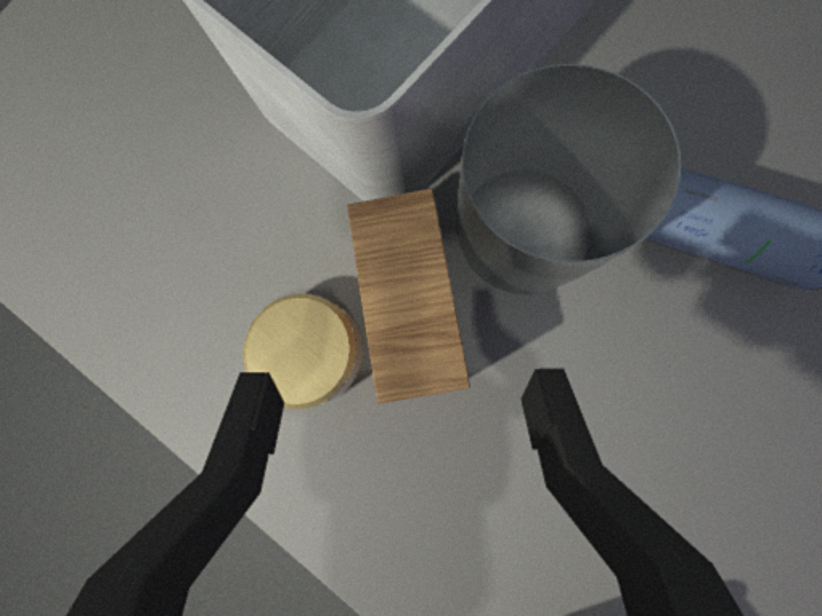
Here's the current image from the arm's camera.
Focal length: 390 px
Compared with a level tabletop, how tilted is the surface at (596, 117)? 89 deg
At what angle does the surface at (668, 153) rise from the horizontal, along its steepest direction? 89 deg
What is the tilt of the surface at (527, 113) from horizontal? 89 deg
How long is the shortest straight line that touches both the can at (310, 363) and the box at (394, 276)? 17 mm
